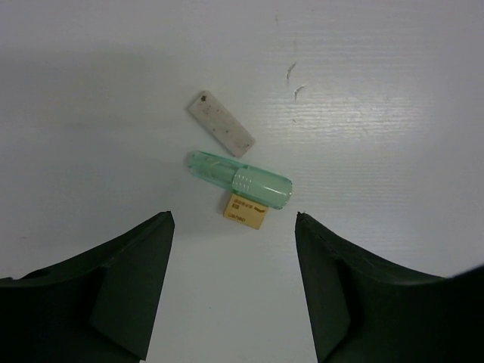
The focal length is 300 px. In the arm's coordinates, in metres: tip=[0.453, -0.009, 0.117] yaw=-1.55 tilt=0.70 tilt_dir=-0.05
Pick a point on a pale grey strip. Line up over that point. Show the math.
Pale grey strip: at (220, 134)
Where the gripper would land: (228, 186)
Error right in the image ~ -0.005 m
Error up in the image ~ 0.041 m
Image right, in the arm's axes = (cos(yaw), sin(yaw)) = (cos(-1.55), sin(-1.55)) = (0.021, -1.000)
Image up, in the arm's axes = (-sin(yaw), cos(yaw)) = (1.000, 0.021)
Move = error right * image right + error up * image up = -0.005 * (0.021, -1.000) + 0.041 * (1.000, 0.021) = (0.041, 0.006) m
New position = tip + move = (0.453, -0.009) + (0.041, 0.006) = (0.494, -0.003) m
Distance to move = sqrt(0.041**2 + 0.006**2) = 0.041 m
Lined up to begin with (within 0.02 m)? 0.041 >= 0.02, so no
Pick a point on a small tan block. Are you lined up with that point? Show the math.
Small tan block: at (244, 211)
Where the gripper would land: (228, 186)
Error right in the image ~ 0.013 m
Error up in the image ~ -0.021 m
Image right, in the arm's axes = (cos(yaw), sin(yaw)) = (cos(-1.55), sin(-1.55)) = (0.021, -1.000)
Image up, in the arm's axes = (-sin(yaw), cos(yaw)) = (1.000, 0.021)
Move = error right * image right + error up * image up = 0.013 * (0.021, -1.000) + (-0.021) * (1.000, 0.021) = (-0.021, -0.013) m
New position = tip + move = (0.453, -0.009) + (-0.021, -0.013) = (0.432, -0.022) m
Distance to move = sqrt((-0.021)**2 + (-0.013)**2) = 0.025 m
Lined up (within 0.02 m)? 0.025 >= 0.02, so no
